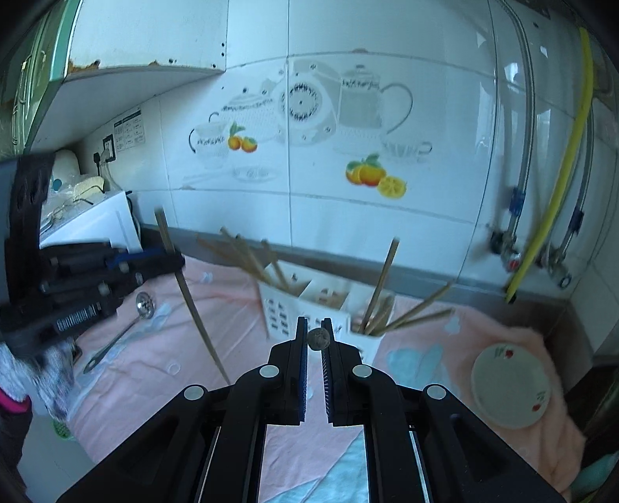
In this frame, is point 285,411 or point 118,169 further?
point 118,169

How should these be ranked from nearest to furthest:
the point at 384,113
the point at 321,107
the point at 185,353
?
the point at 384,113 → the point at 321,107 → the point at 185,353

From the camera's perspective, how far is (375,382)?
0.070 metres

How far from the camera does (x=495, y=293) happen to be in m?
0.349

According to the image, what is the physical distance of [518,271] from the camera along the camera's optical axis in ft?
1.054

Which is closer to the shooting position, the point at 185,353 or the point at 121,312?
the point at 185,353

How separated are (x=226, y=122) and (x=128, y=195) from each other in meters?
0.359

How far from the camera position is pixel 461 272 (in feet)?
1.257

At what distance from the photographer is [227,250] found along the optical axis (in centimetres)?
51.0

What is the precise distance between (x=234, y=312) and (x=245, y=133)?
0.353 metres

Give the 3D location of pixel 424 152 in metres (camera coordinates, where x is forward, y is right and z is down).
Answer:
(0.315, 0.172, -0.152)

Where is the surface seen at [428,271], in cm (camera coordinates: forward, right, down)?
(40.7, 21.8, 3.4)

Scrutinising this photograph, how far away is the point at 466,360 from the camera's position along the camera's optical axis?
1.137 feet

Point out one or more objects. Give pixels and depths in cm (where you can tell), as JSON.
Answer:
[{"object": "white utensil holder", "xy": [280, 308], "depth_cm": 34.5}, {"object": "small white dish", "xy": [508, 388]}, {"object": "white appliance", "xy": [91, 225]}, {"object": "metal slotted spoon", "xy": [146, 305], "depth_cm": 44.3}, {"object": "yellow hose", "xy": [555, 194]}]

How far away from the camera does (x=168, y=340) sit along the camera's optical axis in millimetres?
396

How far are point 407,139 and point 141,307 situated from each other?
2.029 ft

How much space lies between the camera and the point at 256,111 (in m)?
0.366

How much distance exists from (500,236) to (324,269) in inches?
13.04
